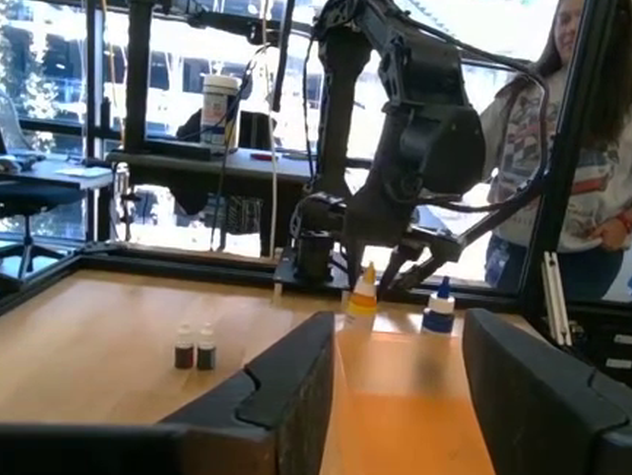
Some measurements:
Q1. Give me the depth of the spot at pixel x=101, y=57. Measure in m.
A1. 3.26

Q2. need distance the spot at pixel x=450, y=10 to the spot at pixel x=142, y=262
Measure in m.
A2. 2.99

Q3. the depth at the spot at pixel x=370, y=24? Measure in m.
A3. 0.57

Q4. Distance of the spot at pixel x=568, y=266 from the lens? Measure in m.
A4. 1.35

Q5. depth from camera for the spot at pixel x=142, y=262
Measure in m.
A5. 0.77

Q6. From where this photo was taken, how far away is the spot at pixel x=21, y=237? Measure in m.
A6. 3.20

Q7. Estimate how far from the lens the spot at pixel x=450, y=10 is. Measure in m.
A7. 3.06

